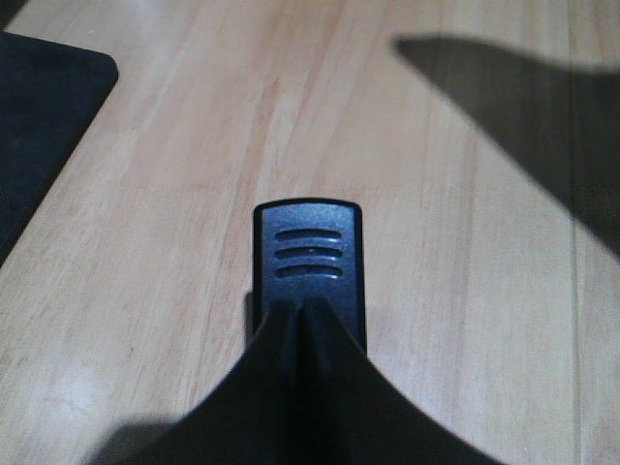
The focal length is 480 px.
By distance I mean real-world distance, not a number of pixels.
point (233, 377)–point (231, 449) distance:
0.022 m
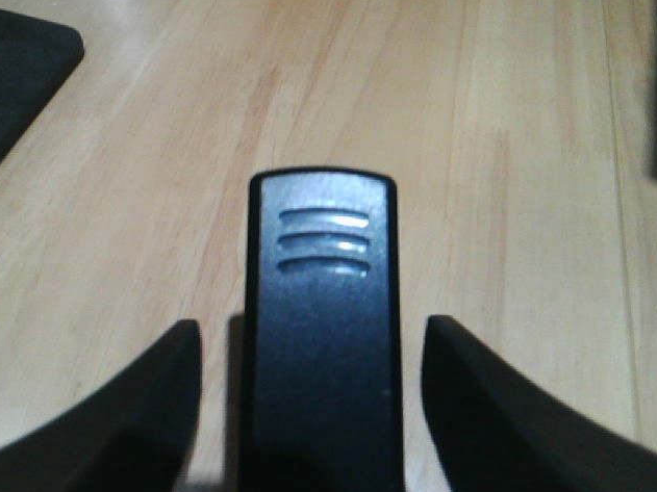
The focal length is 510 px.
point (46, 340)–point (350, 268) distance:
0.127 m
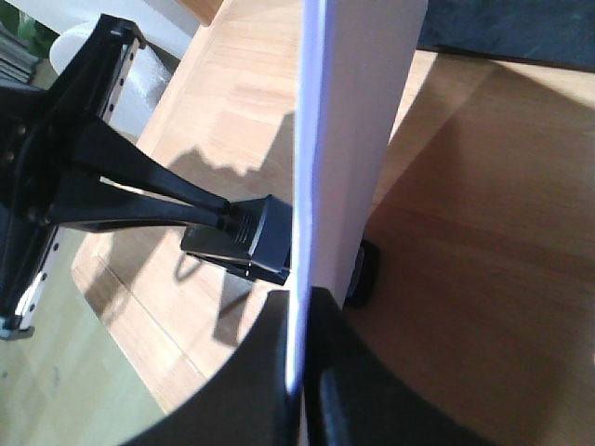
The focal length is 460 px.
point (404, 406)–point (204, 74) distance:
0.454 m
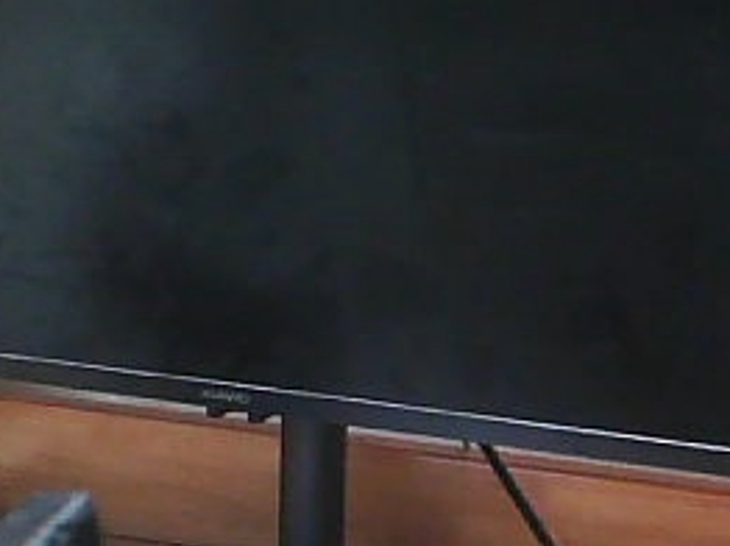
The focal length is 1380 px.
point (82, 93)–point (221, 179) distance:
0.080 m
